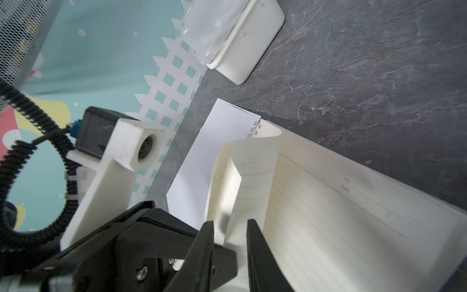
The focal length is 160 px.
How far do I need to slide sideways to line up with the notebook near (x=355, y=232)?
Answer: 3.7 in to the right.
What's the depth to the notebook near (x=355, y=232)?
Answer: 4.9 in.
